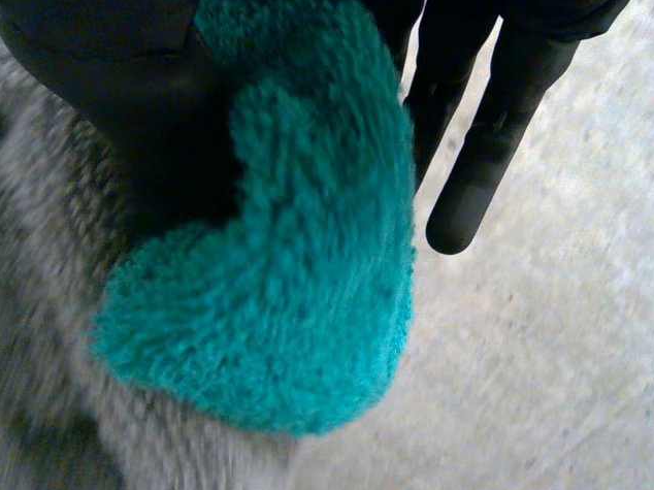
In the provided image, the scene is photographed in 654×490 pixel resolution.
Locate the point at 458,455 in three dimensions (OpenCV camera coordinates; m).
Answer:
(0.199, 0.318, 0.614)

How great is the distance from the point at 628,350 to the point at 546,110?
370 millimetres

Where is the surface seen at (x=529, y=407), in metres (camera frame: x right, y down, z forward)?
(0.301, 0.242, 0.602)

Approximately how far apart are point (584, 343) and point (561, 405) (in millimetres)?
103

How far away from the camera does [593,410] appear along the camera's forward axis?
60.9 centimetres

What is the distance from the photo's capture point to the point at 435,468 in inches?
24.29

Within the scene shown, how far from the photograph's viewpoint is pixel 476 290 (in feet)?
1.823

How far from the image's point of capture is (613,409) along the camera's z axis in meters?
0.610

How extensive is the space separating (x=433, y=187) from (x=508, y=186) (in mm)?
98

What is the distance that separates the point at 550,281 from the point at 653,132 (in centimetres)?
22.8

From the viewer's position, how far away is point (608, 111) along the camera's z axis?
0.511 m

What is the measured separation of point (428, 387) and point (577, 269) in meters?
0.263

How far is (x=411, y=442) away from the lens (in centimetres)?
60.4

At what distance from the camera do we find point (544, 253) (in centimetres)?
54.9

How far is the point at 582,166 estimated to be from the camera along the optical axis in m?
0.525

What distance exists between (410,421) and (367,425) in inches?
2.46

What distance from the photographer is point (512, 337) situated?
1.885 ft

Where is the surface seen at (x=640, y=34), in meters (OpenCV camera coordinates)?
(0.381, -0.257, 0.492)

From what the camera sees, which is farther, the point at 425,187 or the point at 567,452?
the point at 567,452
